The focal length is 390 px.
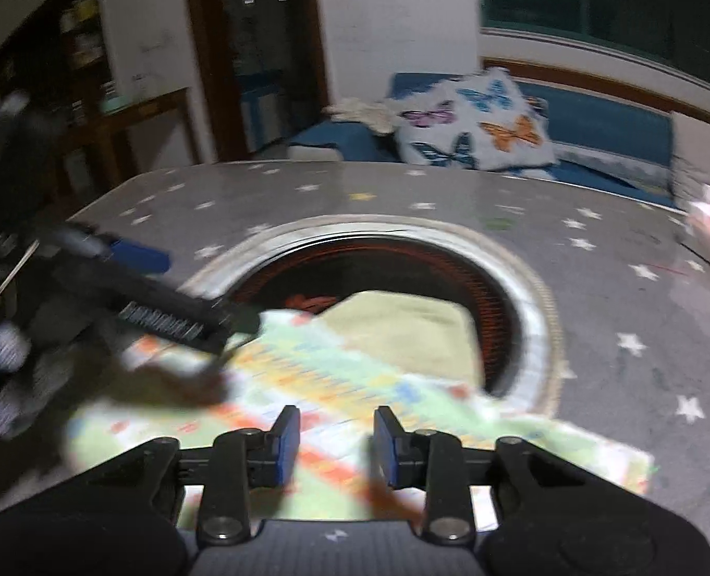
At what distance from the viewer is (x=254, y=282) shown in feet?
1.083

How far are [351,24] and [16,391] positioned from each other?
207.4cm

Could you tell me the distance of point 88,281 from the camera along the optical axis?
132 mm

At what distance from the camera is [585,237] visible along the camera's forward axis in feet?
1.163

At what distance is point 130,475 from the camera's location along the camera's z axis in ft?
0.217

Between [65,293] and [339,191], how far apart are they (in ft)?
1.239

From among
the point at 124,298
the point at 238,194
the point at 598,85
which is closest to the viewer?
the point at 124,298

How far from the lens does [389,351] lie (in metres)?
0.246

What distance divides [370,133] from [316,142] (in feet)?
0.926

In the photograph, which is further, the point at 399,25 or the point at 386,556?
the point at 399,25

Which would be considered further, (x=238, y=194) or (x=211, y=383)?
(x=238, y=194)

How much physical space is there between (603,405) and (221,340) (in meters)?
0.216

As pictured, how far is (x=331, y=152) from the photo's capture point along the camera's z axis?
48.19 inches

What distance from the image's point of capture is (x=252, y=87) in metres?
2.850

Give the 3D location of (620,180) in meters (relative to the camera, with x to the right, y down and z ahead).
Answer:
(1.192, -0.508, 1.407)

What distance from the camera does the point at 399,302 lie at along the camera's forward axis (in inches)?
11.21

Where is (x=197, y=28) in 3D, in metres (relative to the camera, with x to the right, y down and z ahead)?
(-0.927, -1.623, 1.858)

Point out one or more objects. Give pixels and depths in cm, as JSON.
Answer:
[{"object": "patterned cloth", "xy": [336, 377], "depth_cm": 20.6}]
